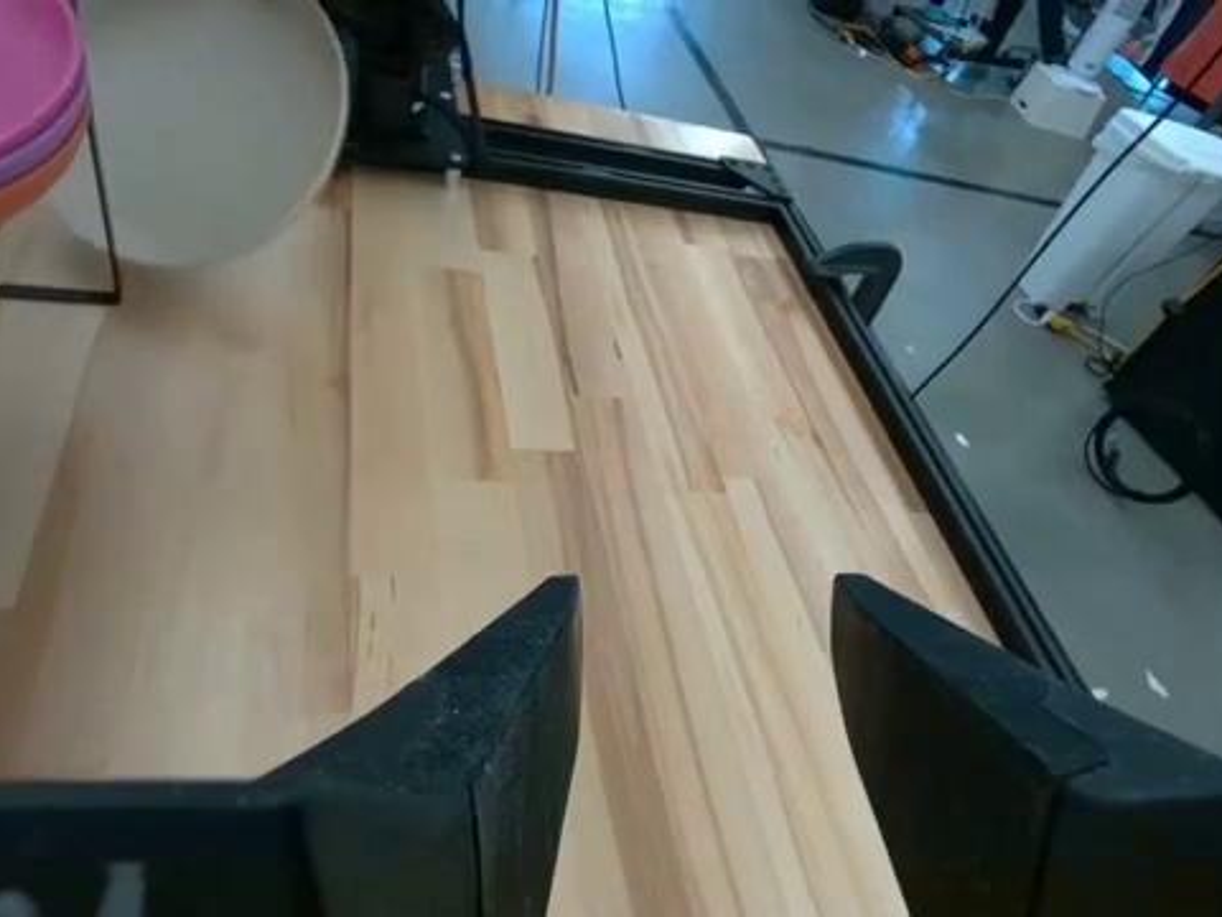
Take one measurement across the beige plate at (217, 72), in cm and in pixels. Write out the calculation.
Real span ≈ 14.2 cm
Edges: (101, 138), (348, 104)
Span in the image = √((348 - 101)² + (138 - 104)²) = 249 px
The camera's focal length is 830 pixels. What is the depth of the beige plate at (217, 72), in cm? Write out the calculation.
Depth = focal length × real span / span in the image = 830 × 14.2 / 249 = 47.3 cm
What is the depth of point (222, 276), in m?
0.533
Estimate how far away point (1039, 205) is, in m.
3.506
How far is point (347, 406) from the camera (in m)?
0.490
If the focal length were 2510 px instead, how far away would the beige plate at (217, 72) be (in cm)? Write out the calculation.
Depth = focal length × real span / span in the image = 2510 × 14.2 / 249 = 143.1 cm
